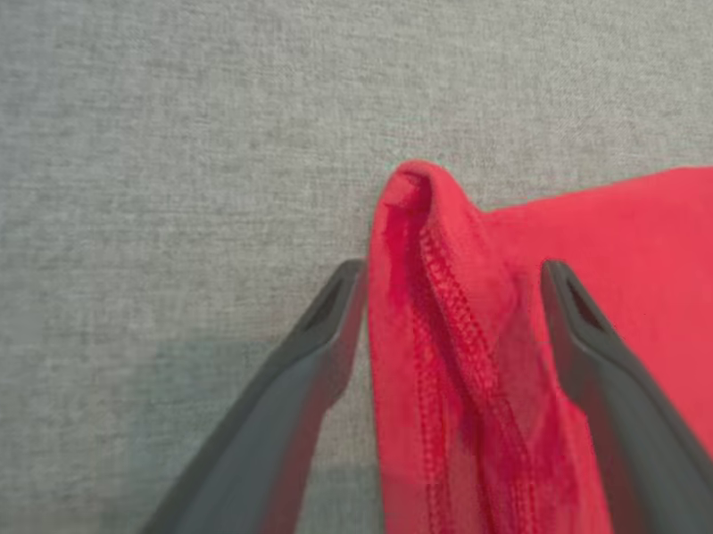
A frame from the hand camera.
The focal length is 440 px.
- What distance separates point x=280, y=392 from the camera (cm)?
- 7.6 cm.
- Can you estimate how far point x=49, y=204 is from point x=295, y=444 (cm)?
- That's roughly 8.1 cm.
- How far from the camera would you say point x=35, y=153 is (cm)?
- I'd estimate 11.1 cm.
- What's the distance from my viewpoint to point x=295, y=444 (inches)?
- Its depth is about 2.9 in.
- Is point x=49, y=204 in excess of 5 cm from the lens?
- yes
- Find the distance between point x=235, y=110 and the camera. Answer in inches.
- Around 4.7 in.
